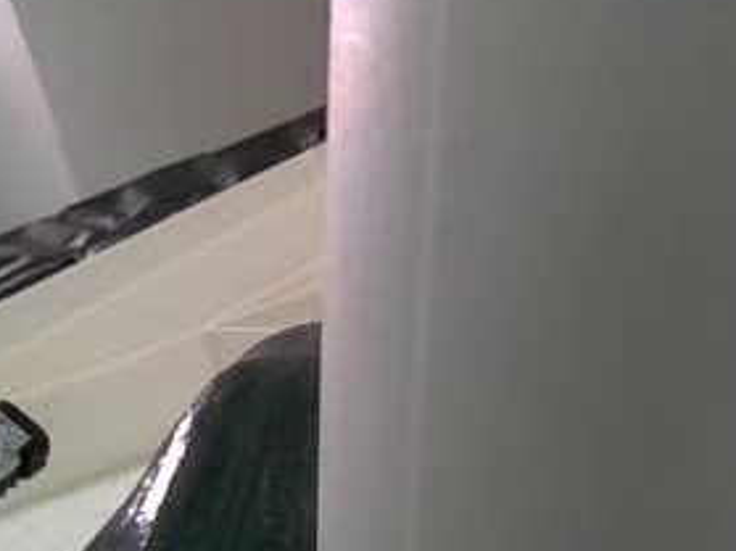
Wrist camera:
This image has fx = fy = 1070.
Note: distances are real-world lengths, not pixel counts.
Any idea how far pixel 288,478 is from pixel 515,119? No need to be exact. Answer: 1 inch
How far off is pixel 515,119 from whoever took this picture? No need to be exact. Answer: 2 inches
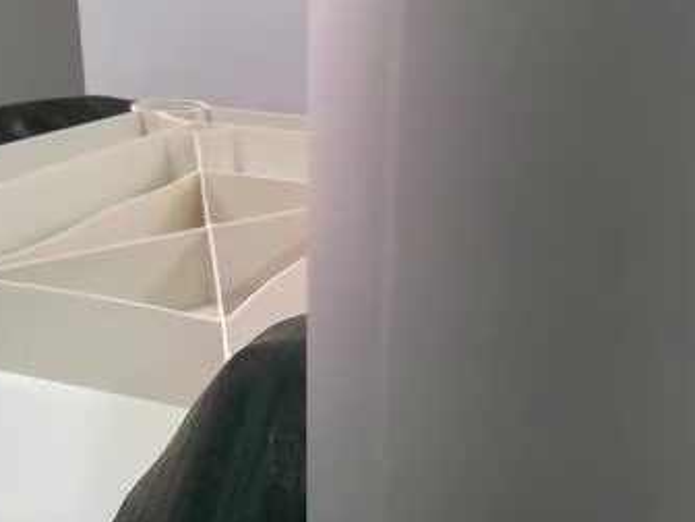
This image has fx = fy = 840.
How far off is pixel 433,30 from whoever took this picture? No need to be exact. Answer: 2 inches
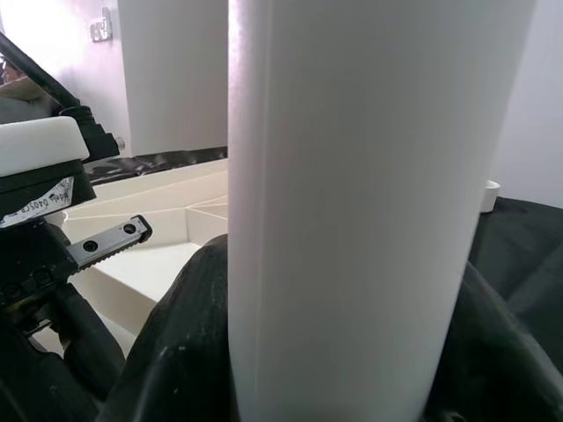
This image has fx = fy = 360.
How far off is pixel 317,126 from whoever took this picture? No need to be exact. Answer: 2 inches
